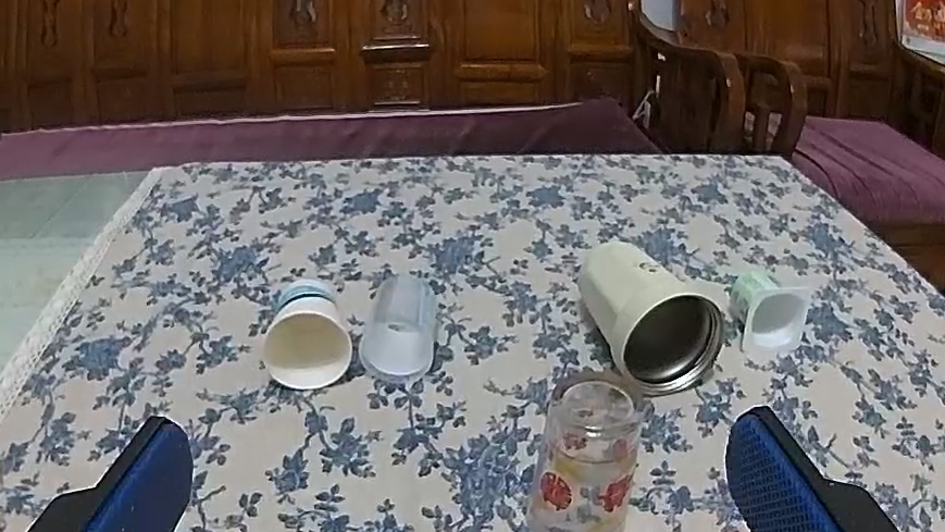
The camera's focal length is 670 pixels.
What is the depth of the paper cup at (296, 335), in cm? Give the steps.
Actual size ≈ 6.7 cm
Endpoints: (265, 335), (350, 335)
Size in the image = 350 − 265 = 85 px
Distance from the camera = focal length × actual size / size in the image = 670 × 6.7 / 85 = 52.8 cm
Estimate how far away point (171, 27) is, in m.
1.504
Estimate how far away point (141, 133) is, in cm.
143.8
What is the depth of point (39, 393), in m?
0.487
